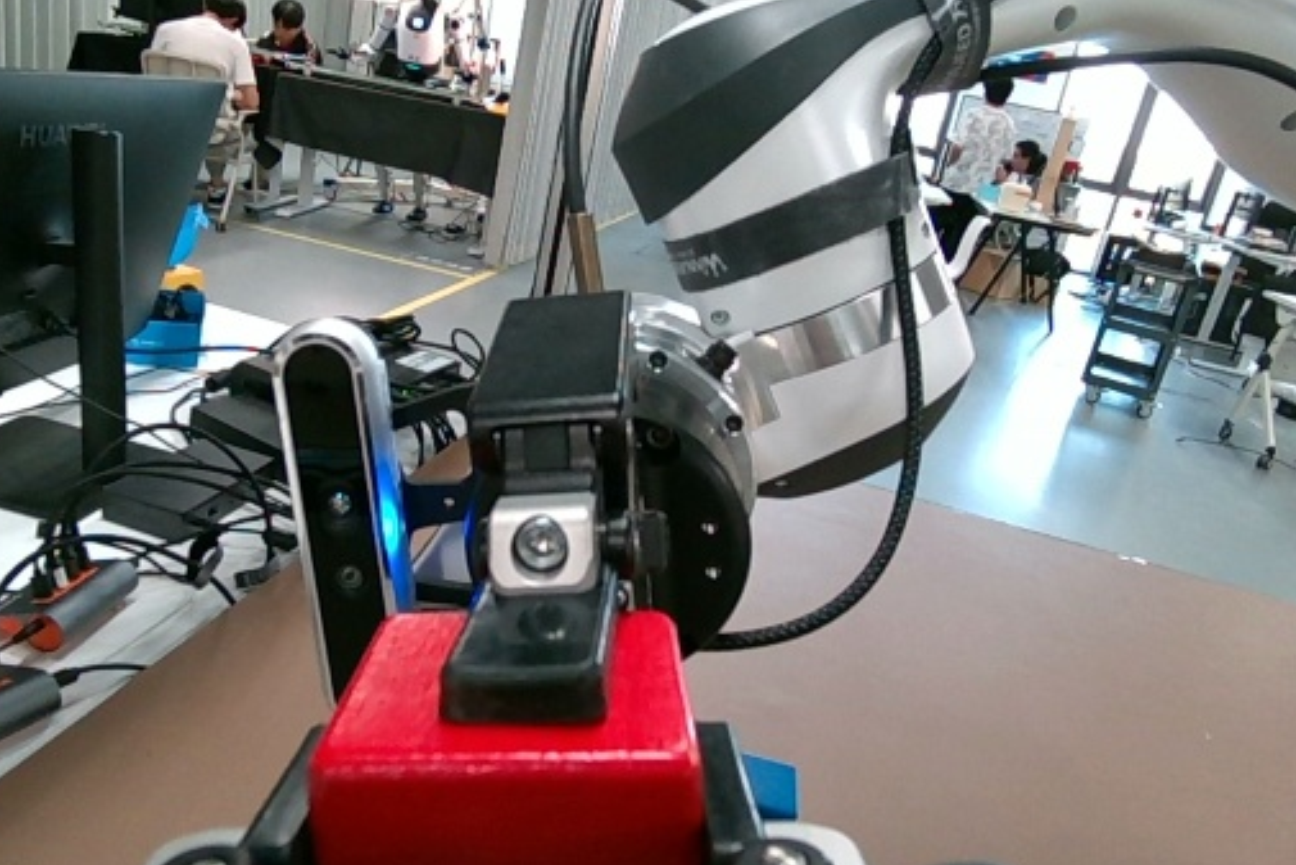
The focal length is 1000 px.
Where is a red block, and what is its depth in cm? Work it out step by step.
Pixel: (517, 863)
Edge pixels: (311, 807), (701, 807)
Size in the image = 701 − 311 = 390 px
Real size ≈ 4.9 cm
Distance = focal length × real size ÷ size in the image = 1000 × 4.9 ÷ 390 = 12.6 cm
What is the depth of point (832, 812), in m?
0.711
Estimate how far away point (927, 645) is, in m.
0.969
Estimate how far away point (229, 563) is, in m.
0.866
